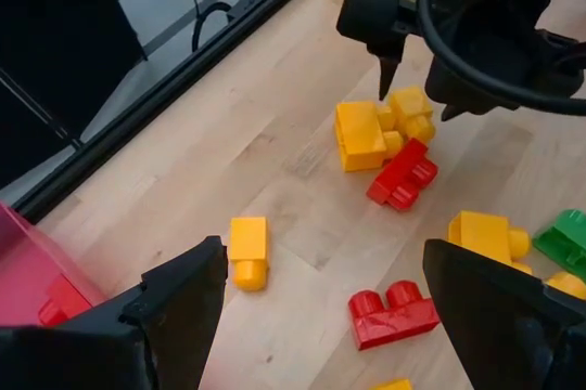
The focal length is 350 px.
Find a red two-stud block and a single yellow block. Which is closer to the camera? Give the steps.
Red two-stud block: pixel (392, 315), depth ≈ 26.5 cm
Single yellow block: pixel (247, 249), depth ≈ 29.4 cm
Comparison: 26.5 < 29.4
Answer: red two-stud block
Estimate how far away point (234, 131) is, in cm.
38.8
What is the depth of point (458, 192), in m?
0.34
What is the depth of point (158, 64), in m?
1.64
